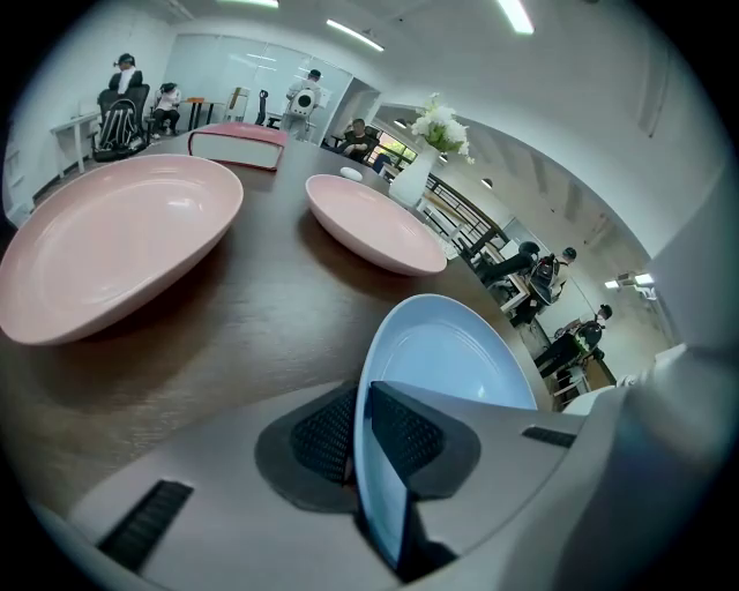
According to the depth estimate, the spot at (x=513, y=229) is 3.5 m from the camera.
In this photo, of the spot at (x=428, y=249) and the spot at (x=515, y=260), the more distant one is the spot at (x=515, y=260).
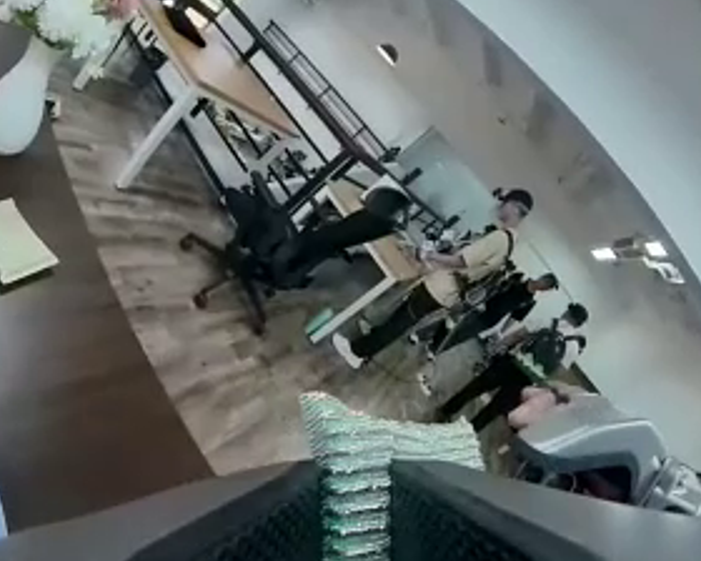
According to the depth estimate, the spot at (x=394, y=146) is 4.5 m from the camera.
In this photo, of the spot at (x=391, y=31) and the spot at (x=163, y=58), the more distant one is the spot at (x=391, y=31).
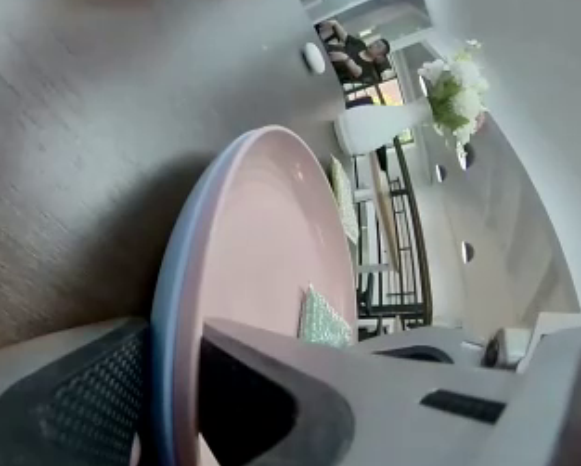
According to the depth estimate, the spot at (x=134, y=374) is 0.1 m from the camera.
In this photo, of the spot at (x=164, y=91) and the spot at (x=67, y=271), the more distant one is the spot at (x=164, y=91).
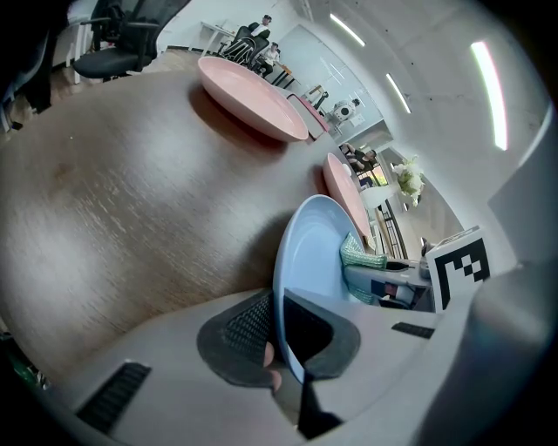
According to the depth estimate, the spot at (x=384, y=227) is 1.5 m from the camera.
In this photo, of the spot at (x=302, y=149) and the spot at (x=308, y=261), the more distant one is the spot at (x=302, y=149).
